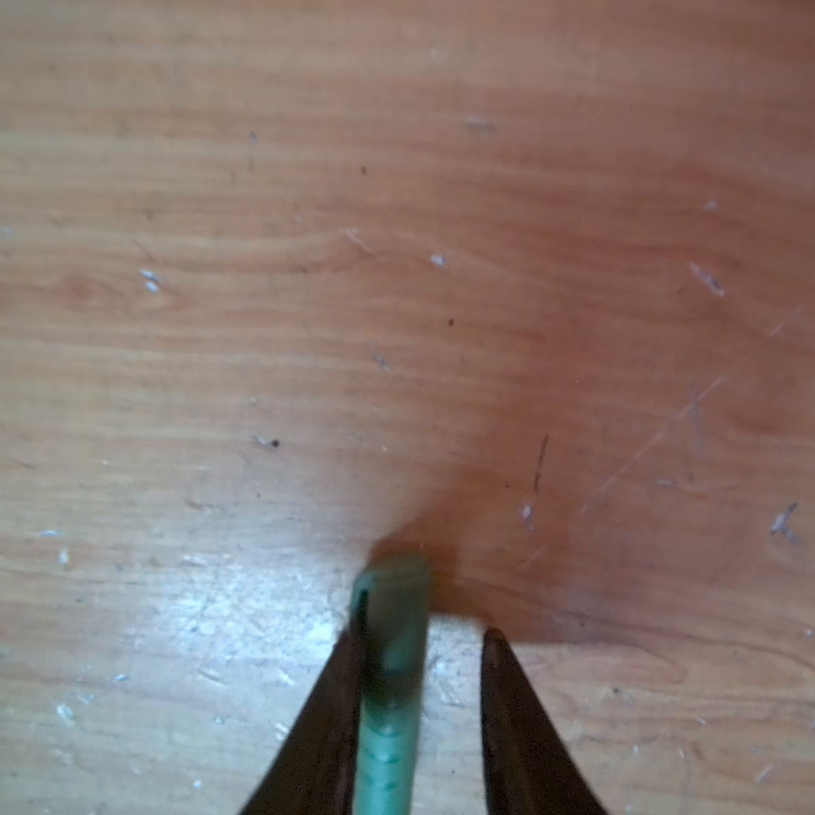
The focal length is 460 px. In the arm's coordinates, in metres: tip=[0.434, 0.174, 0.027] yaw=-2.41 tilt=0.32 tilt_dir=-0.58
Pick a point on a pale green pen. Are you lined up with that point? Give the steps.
Pale green pen: at (392, 581)
Where the gripper would land: (416, 655)
Offset right in the picture ≈ -0.005 m
Offset up in the picture ≈ 0.014 m
Picture right, in the arm's axes = (cos(yaw), sin(yaw)) = (cos(-2.41), sin(-2.41)) = (-0.744, -0.668)
Picture up, in the arm's axes = (-sin(yaw), cos(yaw)) = (0.668, -0.744)
Move = offset right × picture right + offset up × picture up = -0.005 × (-0.744, -0.668) + 0.014 × (0.668, -0.744) = (0.013, -0.007) m
New position = tip + move = (0.434, 0.174) + (0.013, -0.007) = (0.447, 0.167) m
Distance to move = √(0.013² + (-0.007)²) = 0.015 m
Lined up (within 0.02 m)? 0.015 < 0.02, so yes
